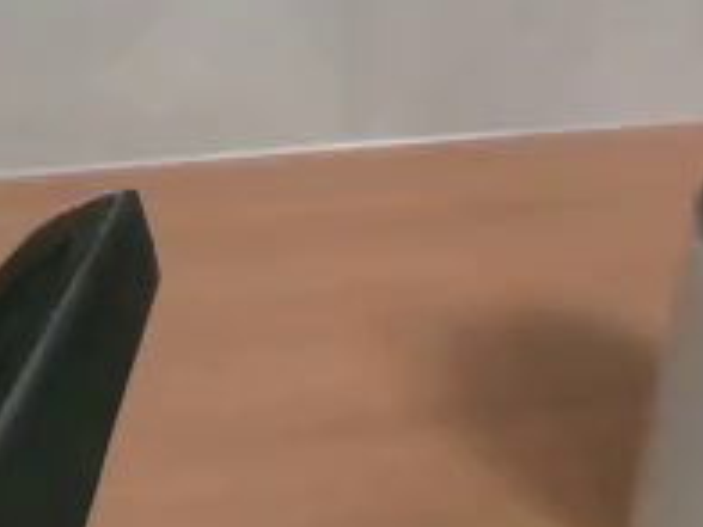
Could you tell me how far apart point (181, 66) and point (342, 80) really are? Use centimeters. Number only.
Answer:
13
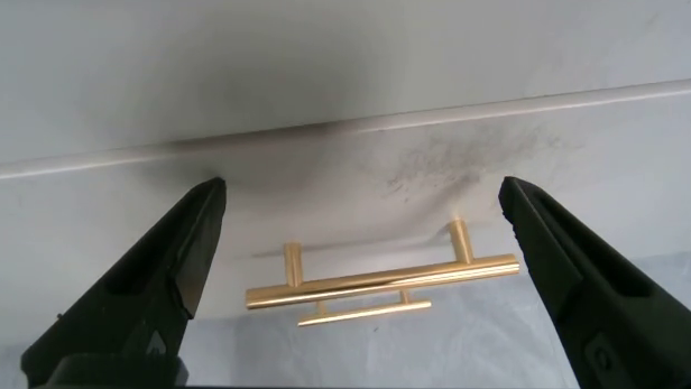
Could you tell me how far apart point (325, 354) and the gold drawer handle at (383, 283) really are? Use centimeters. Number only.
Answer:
48
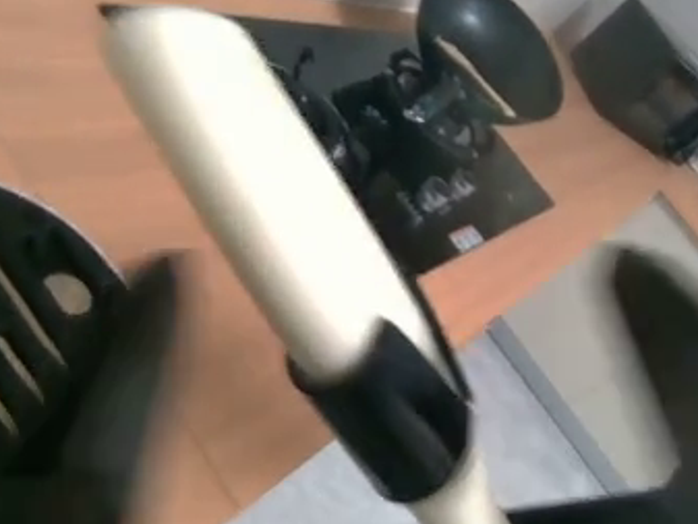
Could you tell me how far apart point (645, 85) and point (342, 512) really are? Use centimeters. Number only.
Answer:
122
